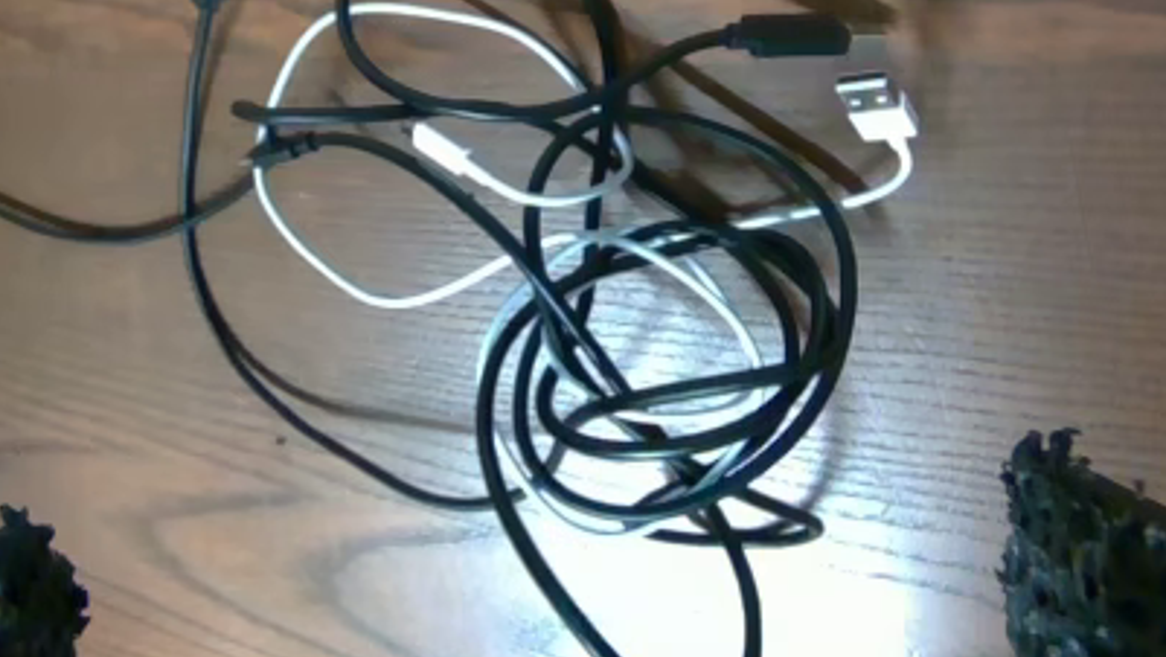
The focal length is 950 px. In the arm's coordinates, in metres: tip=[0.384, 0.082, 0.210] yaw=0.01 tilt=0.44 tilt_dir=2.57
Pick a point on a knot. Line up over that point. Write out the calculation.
Knot: pixel (606, 97)
Spot straight below the gripper: (757, 223)
Offset right in the image ≈ -0.049 m
Offset up in the image ≈ 0.036 m
Image right, in the arm's axes = (cos(yaw), sin(yaw)) = (cos(0.01), sin(0.01)) = (1.000, 0.010)
Image up, in the arm's axes = (-sin(yaw), cos(yaw)) = (-0.010, 1.000)
Move = offset right * image right + offset up * image up = -0.049 * (1.000, 0.010) + 0.036 * (-0.010, 1.000) = (-0.049, 0.036) m
Target = tip + move = (0.384, 0.082) + (-0.049, 0.036) = (0.335, 0.118) m
Distance to move = sqrt((-0.049)^2 + 0.036^2) = 0.061 m
Lined up to begin with (within 0.02 m)? 0.061 >= 0.02, so no
